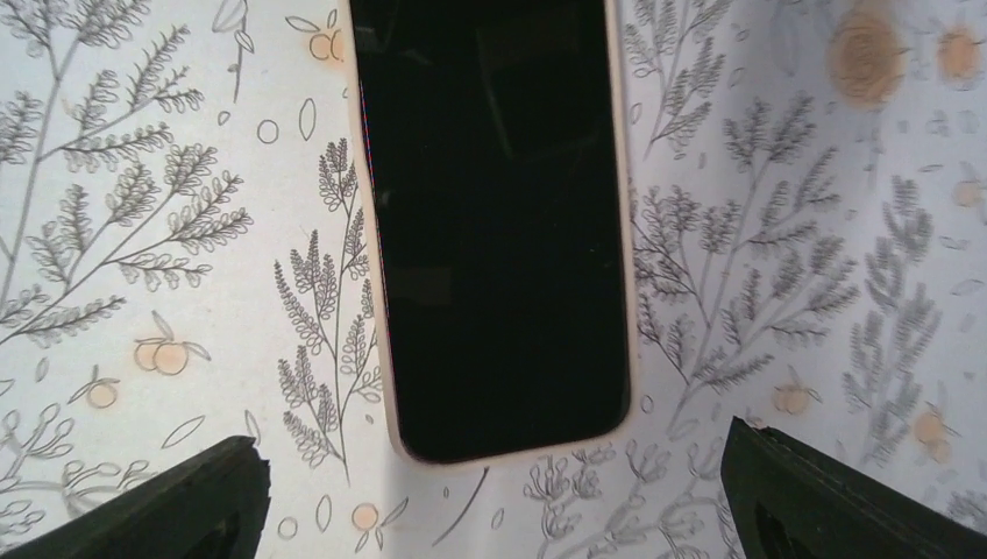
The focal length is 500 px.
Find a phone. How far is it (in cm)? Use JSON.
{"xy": [488, 104], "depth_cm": 14.4}
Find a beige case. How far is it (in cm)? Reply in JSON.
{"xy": [574, 445], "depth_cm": 16.3}
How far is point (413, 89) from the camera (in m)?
0.141
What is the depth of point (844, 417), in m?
0.182
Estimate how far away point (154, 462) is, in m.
0.141
